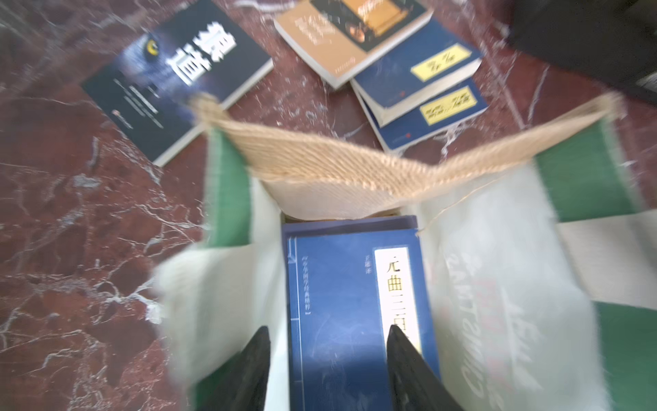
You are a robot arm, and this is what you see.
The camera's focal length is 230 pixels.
estimated width of the blue book at [432, 62]: 0.094 meters
